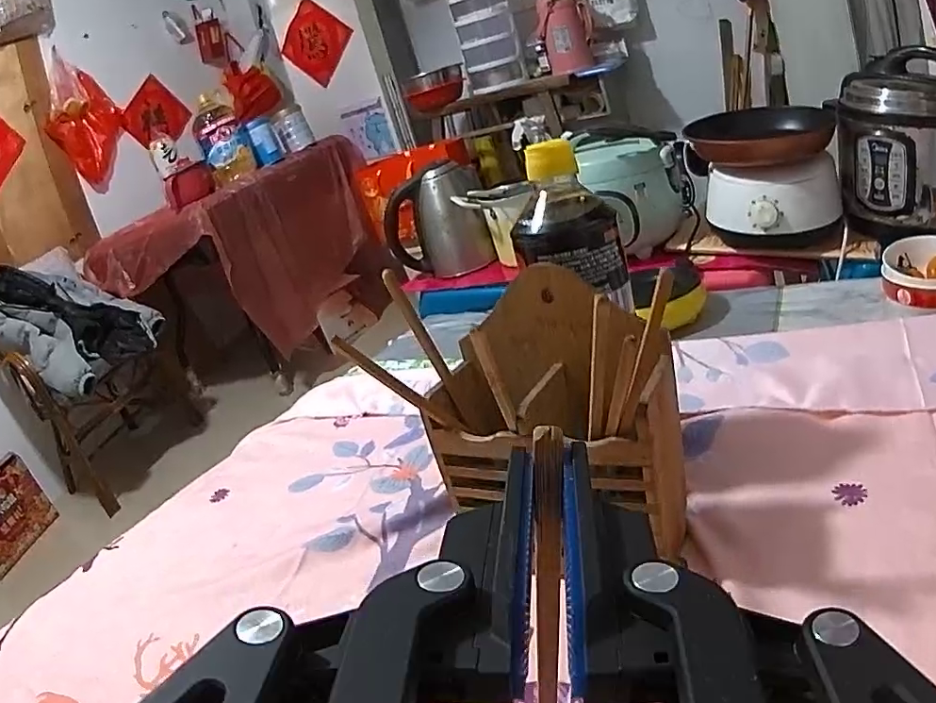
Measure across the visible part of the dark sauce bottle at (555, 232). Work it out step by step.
Actual span ≈ 7.1 cm
Edge pixels: (512, 241), (618, 220)
Span in the image = √((618 - 512)² + (241 - 220)²) = 108 px
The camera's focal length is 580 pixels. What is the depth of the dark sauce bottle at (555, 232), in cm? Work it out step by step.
Distance from the camera = focal length × actual span / span in the image = 580 × 7.1 / 108 = 38.1 cm
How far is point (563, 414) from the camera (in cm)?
35.3
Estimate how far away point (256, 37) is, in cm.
258.5
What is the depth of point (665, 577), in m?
0.079
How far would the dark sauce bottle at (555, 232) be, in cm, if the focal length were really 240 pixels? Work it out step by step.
Distance from the camera = focal length × actual span / span in the image = 240 × 7.1 / 108 = 15.8 cm
